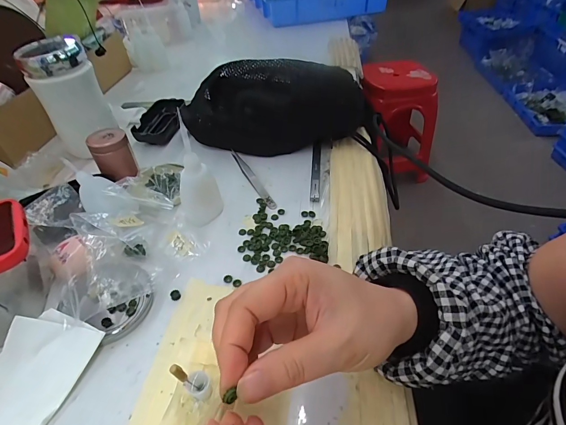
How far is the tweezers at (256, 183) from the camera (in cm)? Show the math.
Edge pixels: (231, 150), (275, 209)
True span parallel to the image plane ≈ 9.4 cm
Span in pixels = √((275 − 231)² + (209 − 150)²) = 74 px
Focal length ≈ 330 px
Distance = focal length × true span ÷ span in pixels = 330 × 9.4 ÷ 74 = 41.9 cm
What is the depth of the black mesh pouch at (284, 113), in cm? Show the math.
Edge pixels: (180, 112), (366, 105)
True span parallel to the image plane ≈ 25.8 cm
Span in pixels = √((366 − 180)² + (112 − 105)²) = 186 px
Distance = focal length × true span ÷ span in pixels = 330 × 25.8 ÷ 186 = 45.8 cm
